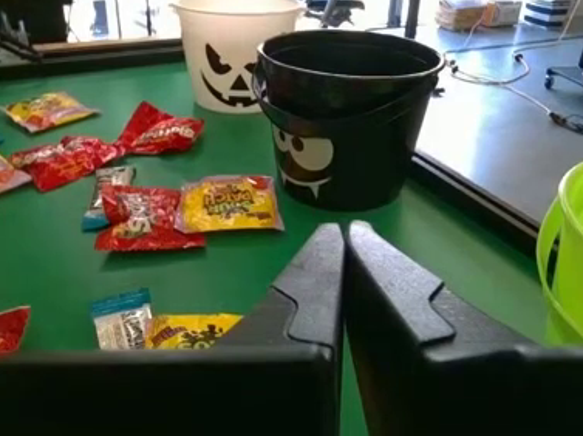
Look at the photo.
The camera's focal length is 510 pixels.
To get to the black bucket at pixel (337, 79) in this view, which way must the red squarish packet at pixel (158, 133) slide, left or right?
Right.
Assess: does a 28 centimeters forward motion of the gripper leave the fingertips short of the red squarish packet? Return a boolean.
True
